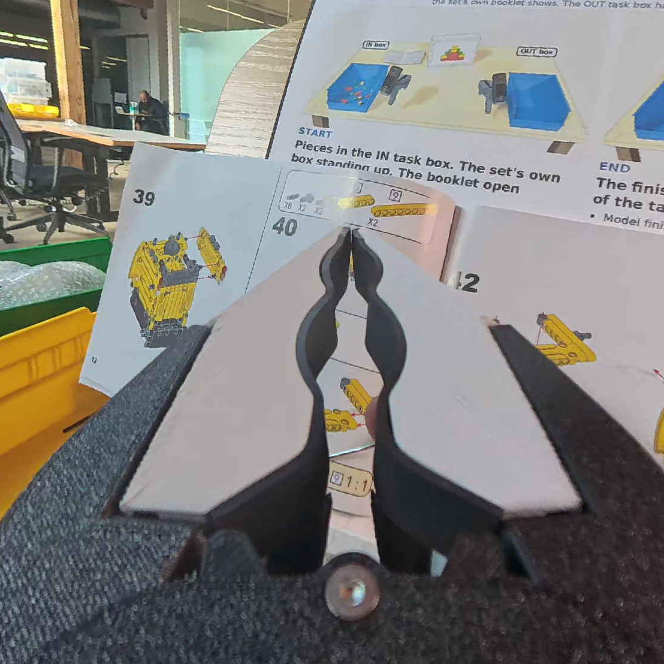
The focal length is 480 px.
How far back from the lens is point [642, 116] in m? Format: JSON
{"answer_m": 0.174}
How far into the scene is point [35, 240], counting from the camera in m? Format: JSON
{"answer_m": 3.477}
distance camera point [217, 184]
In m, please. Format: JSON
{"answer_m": 0.227}
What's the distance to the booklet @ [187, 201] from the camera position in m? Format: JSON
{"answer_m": 0.235}
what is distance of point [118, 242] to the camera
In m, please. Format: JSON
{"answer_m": 0.260}
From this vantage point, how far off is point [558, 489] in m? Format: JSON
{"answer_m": 0.067}
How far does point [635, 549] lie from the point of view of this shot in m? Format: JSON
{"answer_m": 0.061}
